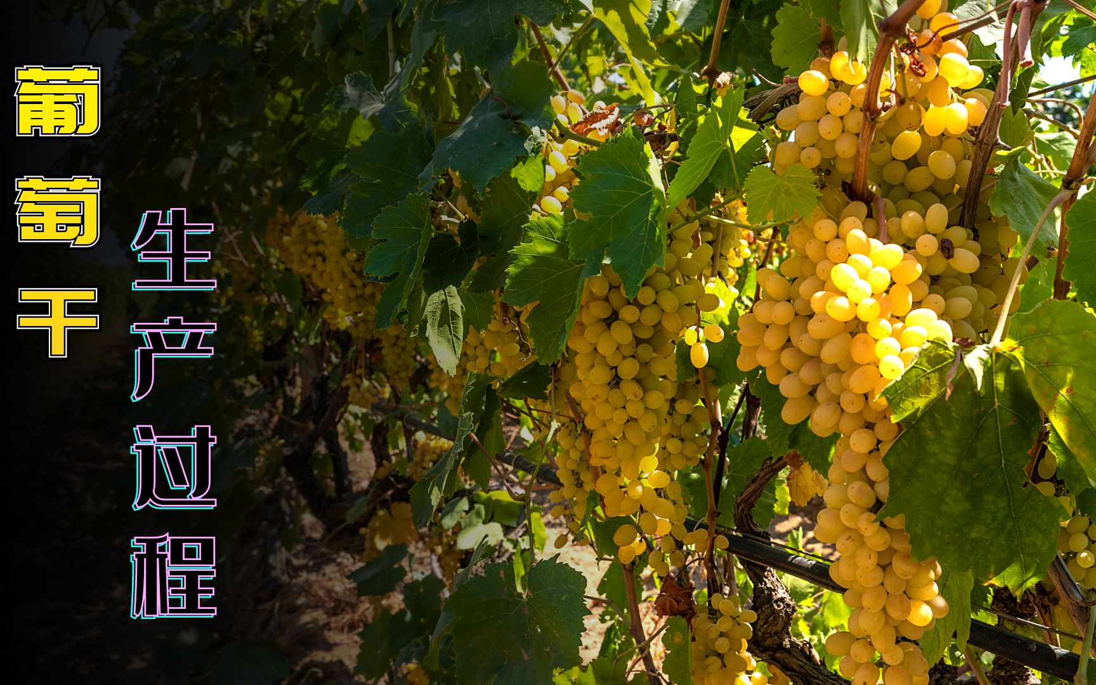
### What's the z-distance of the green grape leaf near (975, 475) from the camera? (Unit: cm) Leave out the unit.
57.9

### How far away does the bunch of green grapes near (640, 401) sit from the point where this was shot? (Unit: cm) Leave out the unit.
78.4

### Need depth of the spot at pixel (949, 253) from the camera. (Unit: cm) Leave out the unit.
59.6

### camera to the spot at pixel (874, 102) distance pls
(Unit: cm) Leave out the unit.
58.0

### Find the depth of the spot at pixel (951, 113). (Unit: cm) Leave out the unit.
59.9

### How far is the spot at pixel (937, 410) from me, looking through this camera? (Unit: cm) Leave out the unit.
56.3

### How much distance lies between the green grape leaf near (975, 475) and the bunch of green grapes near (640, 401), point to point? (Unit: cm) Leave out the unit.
27.2

